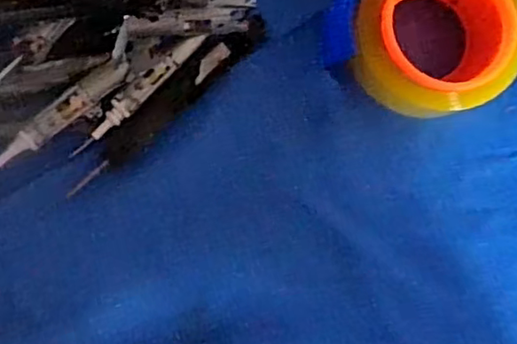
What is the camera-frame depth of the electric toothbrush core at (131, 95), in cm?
39.8
